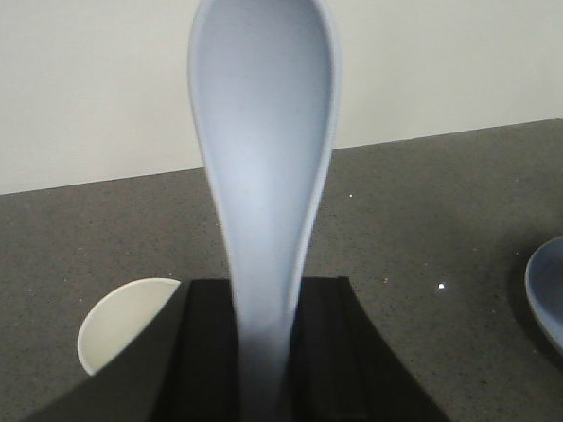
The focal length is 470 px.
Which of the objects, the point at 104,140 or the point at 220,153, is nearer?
the point at 220,153

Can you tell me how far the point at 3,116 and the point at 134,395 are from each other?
0.62 metres

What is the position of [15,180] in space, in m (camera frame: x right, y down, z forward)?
(-0.367, -0.042, 0.635)

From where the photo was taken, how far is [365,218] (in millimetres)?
612

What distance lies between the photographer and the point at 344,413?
0.233 ft

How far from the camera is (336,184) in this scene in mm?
668

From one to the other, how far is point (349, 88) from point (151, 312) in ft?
1.48

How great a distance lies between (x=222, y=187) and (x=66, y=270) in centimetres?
49.7

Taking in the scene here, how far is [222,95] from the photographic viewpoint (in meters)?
0.10

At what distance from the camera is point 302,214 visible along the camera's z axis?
0.338ft

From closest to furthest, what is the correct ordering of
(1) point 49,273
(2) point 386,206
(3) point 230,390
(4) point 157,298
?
(3) point 230,390
(4) point 157,298
(1) point 49,273
(2) point 386,206

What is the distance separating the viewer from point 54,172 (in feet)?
2.11

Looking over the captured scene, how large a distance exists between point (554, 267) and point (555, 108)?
1.316ft

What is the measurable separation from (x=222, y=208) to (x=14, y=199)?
63.8cm

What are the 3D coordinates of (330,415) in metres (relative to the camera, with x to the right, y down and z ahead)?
(0.007, 0.030, 0.070)

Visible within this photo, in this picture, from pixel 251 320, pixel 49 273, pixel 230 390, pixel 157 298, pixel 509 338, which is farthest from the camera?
pixel 49 273

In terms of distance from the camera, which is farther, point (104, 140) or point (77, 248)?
point (104, 140)

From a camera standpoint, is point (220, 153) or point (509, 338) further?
point (509, 338)

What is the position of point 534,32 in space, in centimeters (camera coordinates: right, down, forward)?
(37.0, -26.3, 69.6)

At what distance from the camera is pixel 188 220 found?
1.979 feet

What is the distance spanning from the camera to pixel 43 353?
45.0cm

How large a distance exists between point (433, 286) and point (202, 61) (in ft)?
1.55

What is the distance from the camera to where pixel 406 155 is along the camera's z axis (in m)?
0.72
